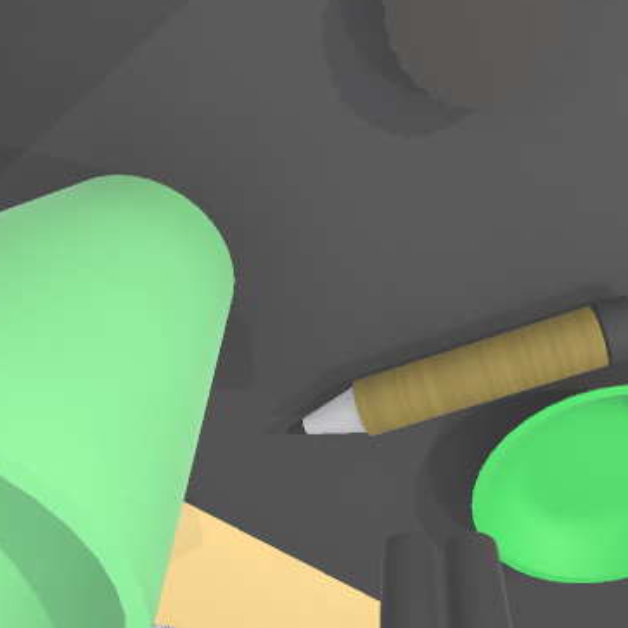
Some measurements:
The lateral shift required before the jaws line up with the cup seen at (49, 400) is 2 inches to the left.
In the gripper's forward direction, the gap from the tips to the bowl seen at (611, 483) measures 3 inches.
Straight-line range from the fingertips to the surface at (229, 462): 4 inches.
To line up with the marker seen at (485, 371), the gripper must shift right.
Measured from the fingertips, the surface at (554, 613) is 6 inches away.
